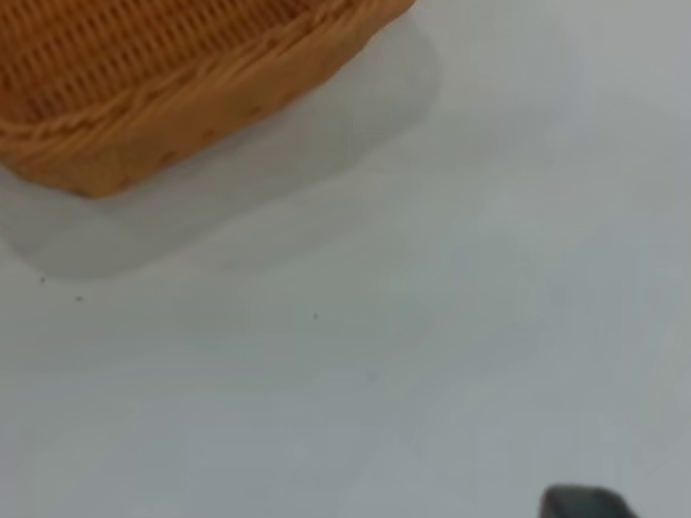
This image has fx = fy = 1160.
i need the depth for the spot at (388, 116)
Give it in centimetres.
roughly 50.2 centimetres
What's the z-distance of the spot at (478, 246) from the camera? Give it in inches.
roughly 18.8 inches
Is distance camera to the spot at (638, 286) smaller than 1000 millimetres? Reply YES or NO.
YES
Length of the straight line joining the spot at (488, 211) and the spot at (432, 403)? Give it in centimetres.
roughly 8.8 centimetres
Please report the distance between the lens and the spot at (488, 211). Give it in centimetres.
roughly 48.4 centimetres
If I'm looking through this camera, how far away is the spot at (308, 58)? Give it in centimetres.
roughly 40.6 centimetres
